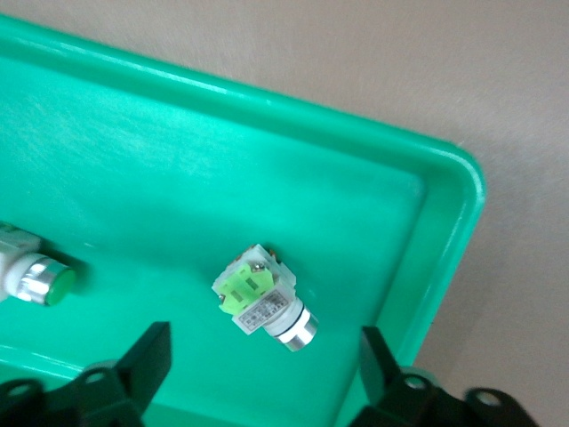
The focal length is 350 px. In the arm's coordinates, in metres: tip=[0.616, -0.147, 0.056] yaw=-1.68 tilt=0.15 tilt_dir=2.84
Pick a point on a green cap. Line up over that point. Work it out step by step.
Green cap: at (61, 286)
Going straight down, the gripper lands at: (270, 315)
Error right in the image ~ -0.130 m
Error up in the image ~ 0.011 m
Image right, in the arm's axes = (cos(yaw), sin(yaw)) = (cos(-1.68), sin(-1.68)) = (-0.109, -0.994)
Image up, in the arm's axes = (-sin(yaw), cos(yaw)) = (0.994, -0.109)
Move = error right * image right + error up * image up = -0.130 * (-0.109, -0.994) + 0.011 * (0.994, -0.109) = (0.025, 0.128) m
Target = tip + move = (0.616, -0.147) + (0.025, 0.128) = (0.641, -0.019) m
Length of the move = sqrt(0.025**2 + 0.128**2) = 0.130 m
Lined up before moving (within 0.02 m)? 0.130 >= 0.02, so no
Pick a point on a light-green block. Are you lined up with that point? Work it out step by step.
Light-green block: at (263, 298)
Going straight down, the gripper lands at: (270, 315)
Error right in the image ~ -0.003 m
Error up in the image ~ 0.011 m
Image right, in the arm's axes = (cos(yaw), sin(yaw)) = (cos(-1.68), sin(-1.68)) = (-0.109, -0.994)
Image up, in the arm's axes = (-sin(yaw), cos(yaw)) = (0.994, -0.109)
Move = error right * image right + error up * image up = -0.003 * (-0.109, -0.994) + 0.011 * (0.994, -0.109) = (0.011, 0.002) m
Target = tip + move = (0.616, -0.147) + (0.011, 0.002) = (0.627, -0.145) m
Length of the move = sqrt(0.011**2 + 0.002**2) = 0.011 m
Lined up (within 0.02 m)? 0.011 < 0.02, so yes
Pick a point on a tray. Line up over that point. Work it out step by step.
Tray: at (178, 160)
Going straight down, the gripper lands at: (270, 315)
Error right in the image ~ -0.053 m
Error up in the image ~ 0.085 m
Image right, in the arm's axes = (cos(yaw), sin(yaw)) = (cos(-1.68), sin(-1.68)) = (-0.109, -0.994)
Image up, in the arm's axes = (-sin(yaw), cos(yaw)) = (0.994, -0.109)
Move = error right * image right + error up * image up = -0.053 * (-0.109, -0.994) + 0.085 * (0.994, -0.109) = (0.090, 0.043) m
Target = tip + move = (0.616, -0.147) + (0.090, 0.043) = (0.706, -0.104) m
Length of the move = sqrt(0.090**2 + 0.043**2) = 0.100 m
Lined up before moving (within 0.02 m)? 0.100 >= 0.02, so no
